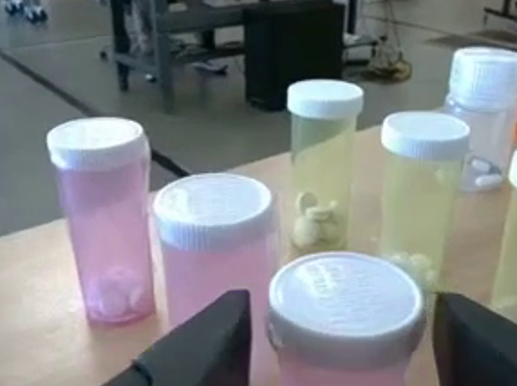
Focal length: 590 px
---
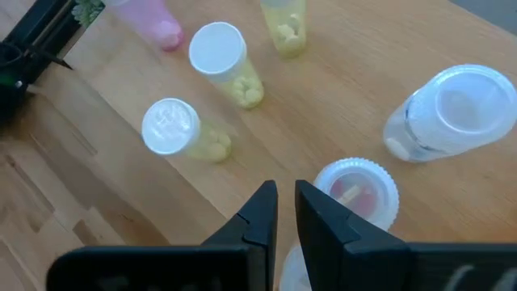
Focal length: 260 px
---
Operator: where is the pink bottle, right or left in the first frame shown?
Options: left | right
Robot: left
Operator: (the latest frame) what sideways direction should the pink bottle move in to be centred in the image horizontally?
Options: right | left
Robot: right
